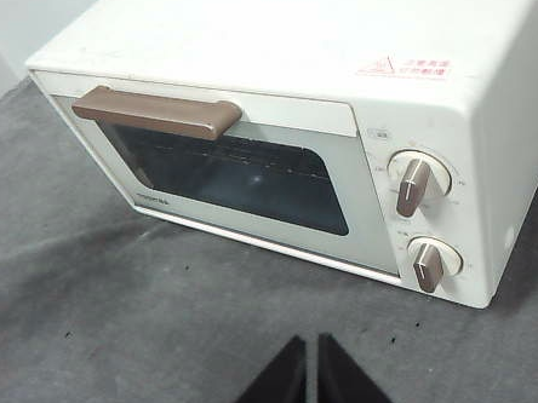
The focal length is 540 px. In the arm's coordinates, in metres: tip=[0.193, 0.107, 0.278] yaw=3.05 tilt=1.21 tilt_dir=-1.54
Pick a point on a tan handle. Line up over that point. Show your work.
Tan handle: at (198, 120)
Where the gripper would land: below the image
Gap right in the image ≈ -0.088 m
Gap up in the image ≈ 0.214 m
Image right, in the arm's axes = (cos(yaw), sin(yaw)) = (cos(3.05), sin(3.05)) = (-0.996, 0.091)
Image up, in the arm's axes = (-sin(yaw), cos(yaw)) = (-0.091, -0.996)
Move = gap right * image right + gap up * image up = -0.088 * (-0.996, 0.091) + 0.214 * (-0.091, -0.996) = (0.068, -0.221) m
Goal = tip + move = (0.193, 0.107) + (0.068, -0.221) = (0.261, -0.114) m
Length of the move = sqrt(0.068^2 + (-0.221)^2) = 0.231 m
Lined up before the move (within 0.02 m)? 0.231 >= 0.02, so no
